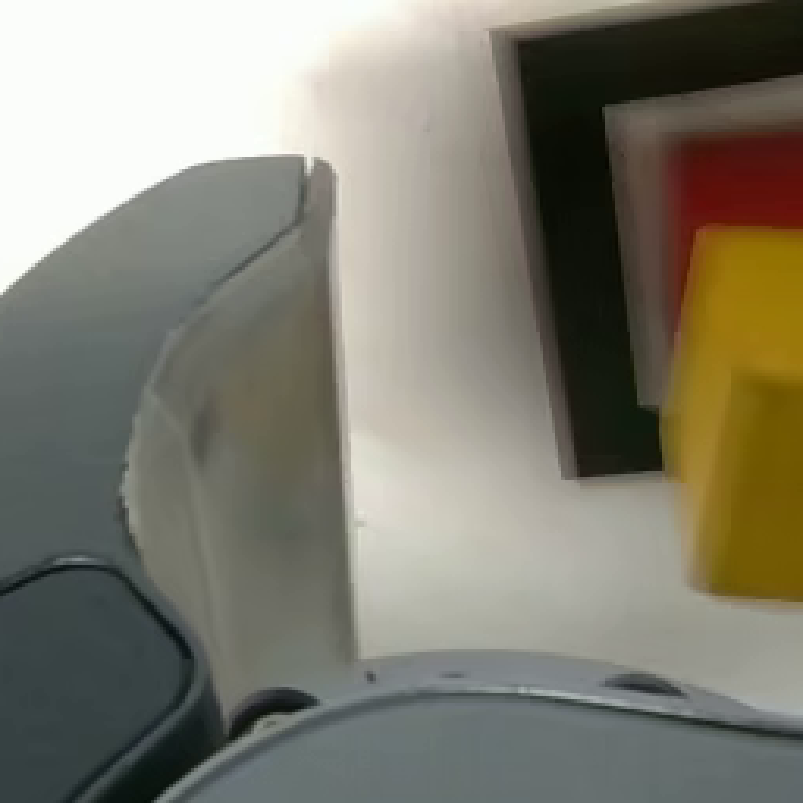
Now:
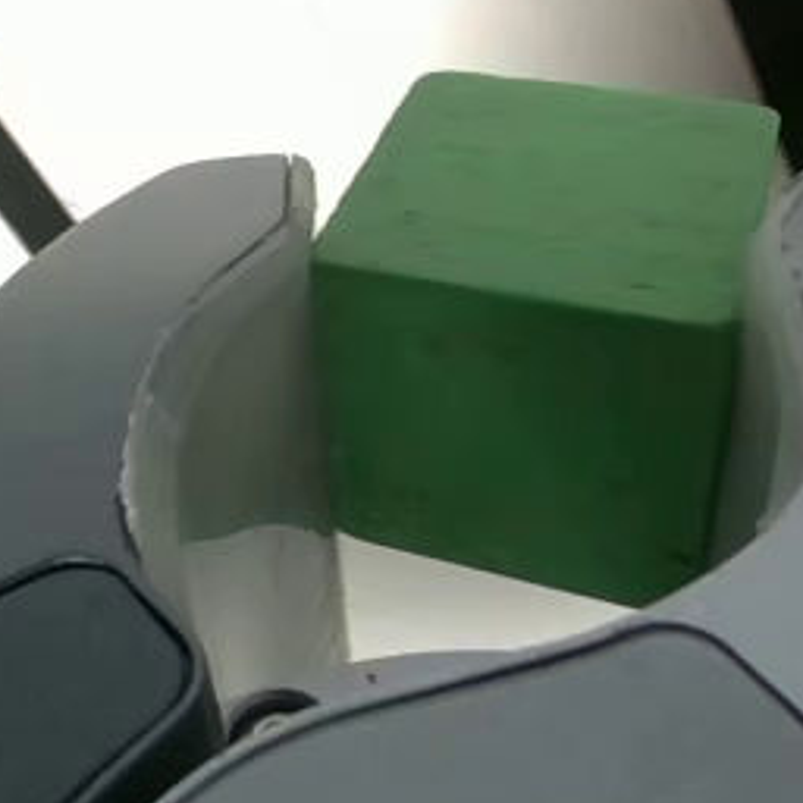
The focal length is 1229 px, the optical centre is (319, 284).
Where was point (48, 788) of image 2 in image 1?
on the gripper
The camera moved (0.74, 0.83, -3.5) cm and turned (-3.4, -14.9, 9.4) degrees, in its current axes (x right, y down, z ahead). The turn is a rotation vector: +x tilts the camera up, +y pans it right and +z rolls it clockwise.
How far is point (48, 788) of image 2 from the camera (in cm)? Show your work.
Same point in image 1: it moves with the camera, so can't triangulate
Depth ≈ 6.4 cm
